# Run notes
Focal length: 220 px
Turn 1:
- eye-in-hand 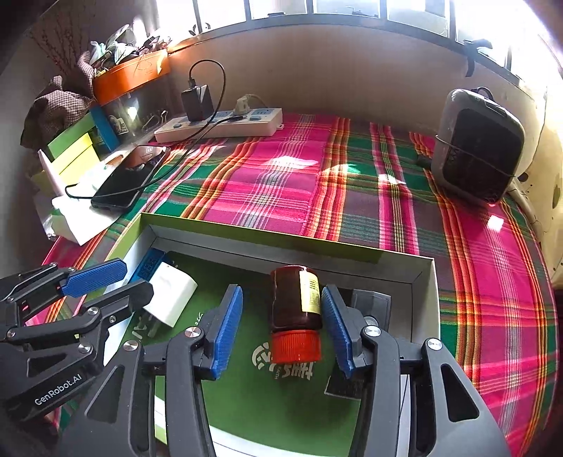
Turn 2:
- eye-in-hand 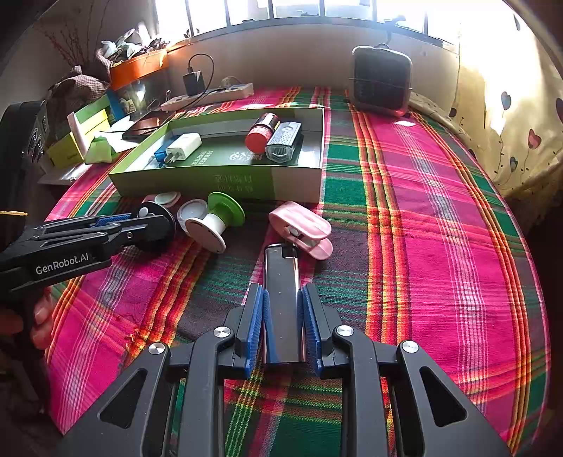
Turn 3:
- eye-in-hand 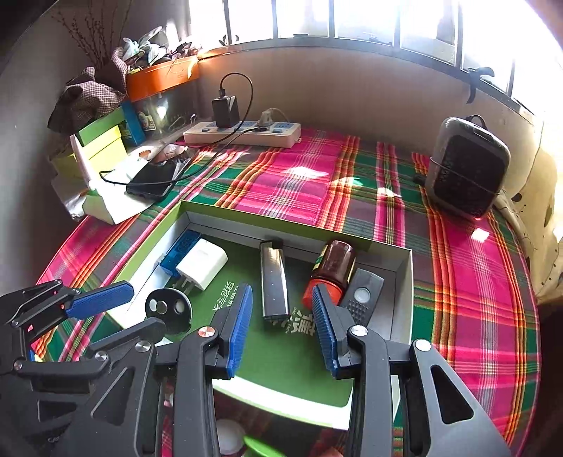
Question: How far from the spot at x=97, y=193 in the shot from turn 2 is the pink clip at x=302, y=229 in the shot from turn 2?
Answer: The vector from the pink clip at x=302, y=229 in the shot from turn 2 to the spot at x=97, y=193 in the shot from turn 2 has a length of 32cm.

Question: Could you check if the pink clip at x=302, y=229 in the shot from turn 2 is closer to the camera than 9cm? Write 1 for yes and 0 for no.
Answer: 0

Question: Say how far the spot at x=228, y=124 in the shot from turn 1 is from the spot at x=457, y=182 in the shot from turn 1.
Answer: From the spot at x=228, y=124 in the shot from turn 1 to the spot at x=457, y=182 in the shot from turn 1 it is 34cm.

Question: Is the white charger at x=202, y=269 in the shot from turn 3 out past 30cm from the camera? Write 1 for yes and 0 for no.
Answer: 0

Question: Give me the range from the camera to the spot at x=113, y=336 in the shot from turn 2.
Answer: Relative to the camera, the spot at x=113, y=336 in the shot from turn 2 sits at a depth of 11cm.

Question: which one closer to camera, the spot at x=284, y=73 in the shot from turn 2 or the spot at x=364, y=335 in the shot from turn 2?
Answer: From the camera's viewpoint, the closer of the spot at x=284, y=73 in the shot from turn 2 and the spot at x=364, y=335 in the shot from turn 2 is the spot at x=364, y=335 in the shot from turn 2.

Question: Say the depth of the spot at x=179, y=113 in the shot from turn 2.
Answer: The spot at x=179, y=113 in the shot from turn 2 sits 43cm from the camera.

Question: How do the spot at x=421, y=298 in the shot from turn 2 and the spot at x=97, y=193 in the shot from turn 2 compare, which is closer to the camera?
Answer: Comparing the spot at x=421, y=298 in the shot from turn 2 and the spot at x=97, y=193 in the shot from turn 2, the smaller distance from the camera belongs to the spot at x=421, y=298 in the shot from turn 2.

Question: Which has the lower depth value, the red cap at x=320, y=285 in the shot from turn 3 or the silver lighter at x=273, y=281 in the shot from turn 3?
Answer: Of the red cap at x=320, y=285 in the shot from turn 3 and the silver lighter at x=273, y=281 in the shot from turn 3, the one in front from the camera's view is the red cap.

